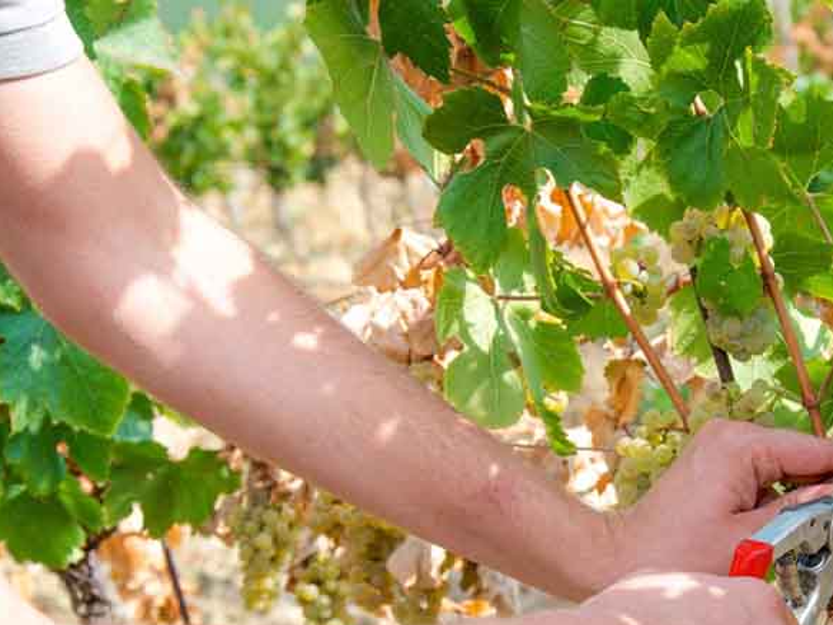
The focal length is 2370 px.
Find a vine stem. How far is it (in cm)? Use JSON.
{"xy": [625, 312], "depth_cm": 131.0}
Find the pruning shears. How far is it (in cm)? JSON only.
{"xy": [799, 579], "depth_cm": 110.3}
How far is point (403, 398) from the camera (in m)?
1.23
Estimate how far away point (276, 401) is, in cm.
121.6
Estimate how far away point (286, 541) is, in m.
1.76
